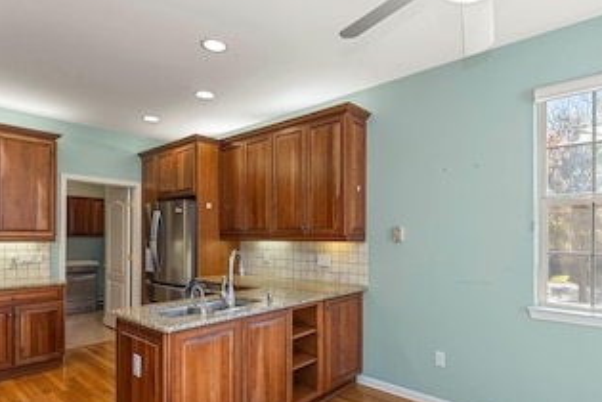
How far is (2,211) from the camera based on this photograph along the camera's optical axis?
375 centimetres

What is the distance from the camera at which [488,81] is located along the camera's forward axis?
2.98m

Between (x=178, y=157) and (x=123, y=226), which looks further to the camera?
(x=123, y=226)

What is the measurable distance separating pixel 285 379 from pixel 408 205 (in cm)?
171

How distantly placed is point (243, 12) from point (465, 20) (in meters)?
1.25

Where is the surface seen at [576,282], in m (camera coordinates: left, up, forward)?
(-1.78, -0.55, 2.51)

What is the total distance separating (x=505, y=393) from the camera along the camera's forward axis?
8.58 ft

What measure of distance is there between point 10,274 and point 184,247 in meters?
1.79

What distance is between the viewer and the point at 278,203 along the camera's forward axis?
3848 millimetres

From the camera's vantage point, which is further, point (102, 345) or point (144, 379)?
point (102, 345)

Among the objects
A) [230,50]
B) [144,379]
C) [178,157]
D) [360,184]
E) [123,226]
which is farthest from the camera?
[123,226]

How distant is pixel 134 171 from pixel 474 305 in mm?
4309

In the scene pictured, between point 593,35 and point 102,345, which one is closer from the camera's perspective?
point 593,35

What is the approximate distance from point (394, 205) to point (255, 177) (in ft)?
4.78

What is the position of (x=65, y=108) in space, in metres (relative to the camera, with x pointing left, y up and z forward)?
(2.37, 0.87, 4.16)

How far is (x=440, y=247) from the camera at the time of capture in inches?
121

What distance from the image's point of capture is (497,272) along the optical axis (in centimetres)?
278

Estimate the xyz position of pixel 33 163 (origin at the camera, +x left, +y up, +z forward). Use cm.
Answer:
(263, 31, 398)

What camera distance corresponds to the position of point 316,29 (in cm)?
270

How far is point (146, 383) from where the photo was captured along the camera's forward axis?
6.64ft

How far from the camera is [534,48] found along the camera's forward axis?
110 inches

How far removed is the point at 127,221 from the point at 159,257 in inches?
42.8

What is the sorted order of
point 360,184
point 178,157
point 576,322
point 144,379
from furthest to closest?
point 178,157, point 360,184, point 576,322, point 144,379
